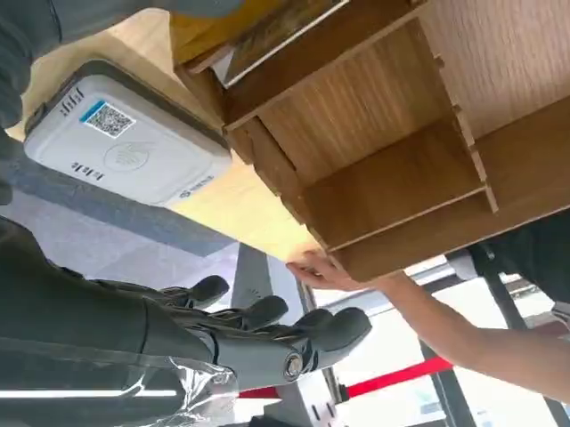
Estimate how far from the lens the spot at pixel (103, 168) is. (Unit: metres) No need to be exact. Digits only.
0.27
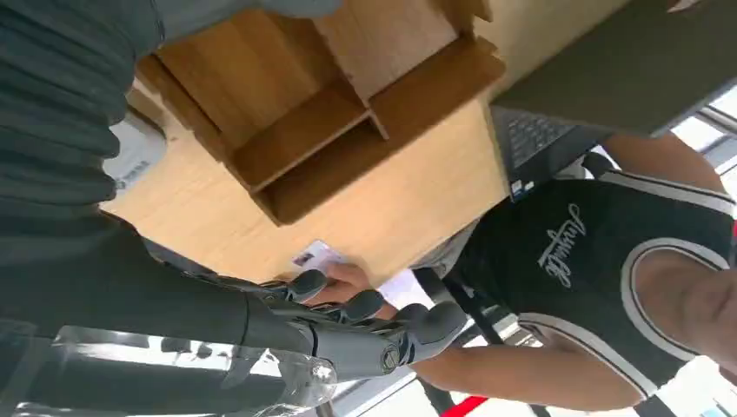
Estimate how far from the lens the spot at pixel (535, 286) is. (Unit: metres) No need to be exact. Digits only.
0.75
